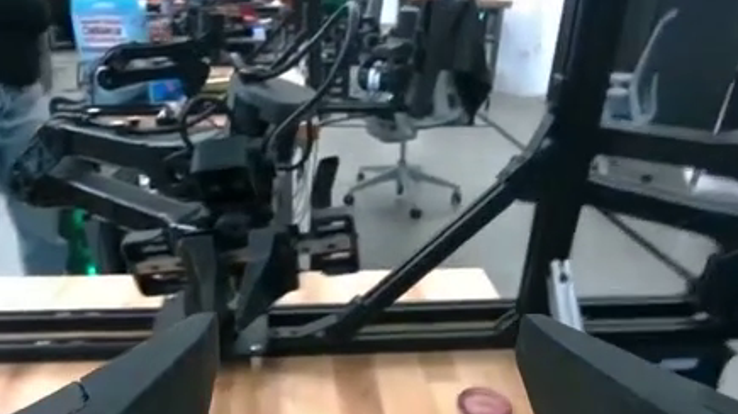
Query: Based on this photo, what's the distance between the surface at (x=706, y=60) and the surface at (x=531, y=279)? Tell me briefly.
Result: Around 3.69 m.
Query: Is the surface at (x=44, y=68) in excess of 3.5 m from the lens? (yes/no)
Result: No.
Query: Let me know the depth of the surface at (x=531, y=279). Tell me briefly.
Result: Around 0.60 m.
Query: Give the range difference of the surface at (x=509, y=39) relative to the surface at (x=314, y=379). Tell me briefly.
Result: Approximately 4.82 m.
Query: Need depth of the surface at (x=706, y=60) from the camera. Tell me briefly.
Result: 3.61 m from the camera.
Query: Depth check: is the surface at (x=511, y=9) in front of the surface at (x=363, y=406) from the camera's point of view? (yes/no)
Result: No.
